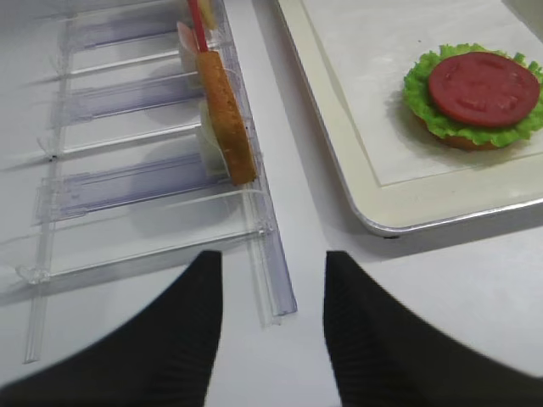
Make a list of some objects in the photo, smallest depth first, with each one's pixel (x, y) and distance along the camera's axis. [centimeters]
- brown bread slice: [227, 123], 26.2 cm
- white tray: [397, 209], 31.7 cm
- open burger with tomato: [469, 97], 33.3 cm

